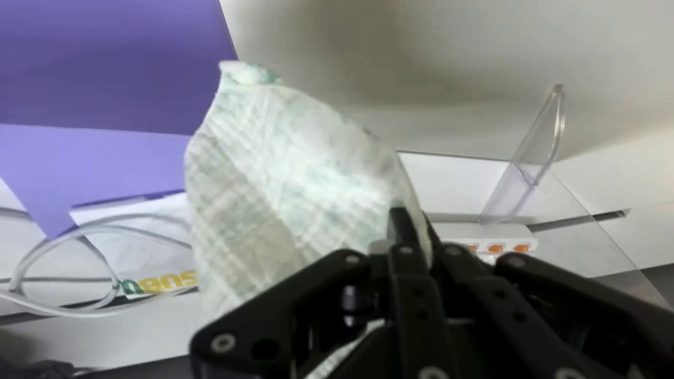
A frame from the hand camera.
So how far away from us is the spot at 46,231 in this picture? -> Approximately 42.3 centimeters.
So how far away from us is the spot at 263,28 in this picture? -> Approximately 33.3 centimeters.
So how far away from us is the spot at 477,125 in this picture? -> Approximately 44.1 centimeters.
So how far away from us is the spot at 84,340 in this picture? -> Approximately 56.9 centimeters.
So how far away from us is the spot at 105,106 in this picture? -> Approximately 35.3 centimeters.
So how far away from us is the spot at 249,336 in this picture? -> Approximately 8.8 centimeters.
